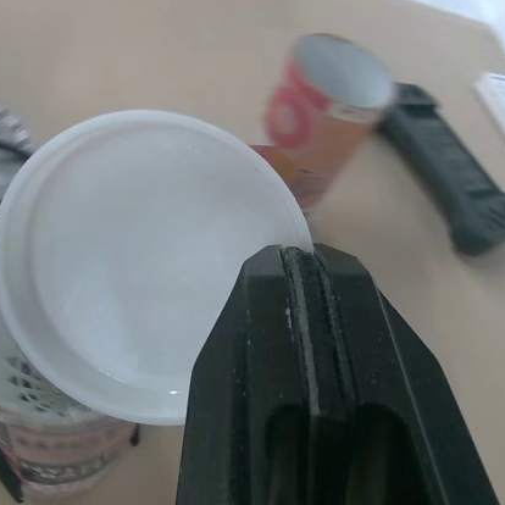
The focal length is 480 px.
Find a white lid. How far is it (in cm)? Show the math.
Pixel: (131, 221)
Edge pixels: (43, 373), (224, 132)
Size in pixels = sqrt((224 - 43)**2 + (373 - 132)**2) = 301 px
Real size ~ 6.6 cm
Depth = focal length * real size / size in pixels = 480 * 6.6 / 301 = 10.5 cm
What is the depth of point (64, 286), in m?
0.110
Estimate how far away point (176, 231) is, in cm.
11.0
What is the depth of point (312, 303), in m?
0.070
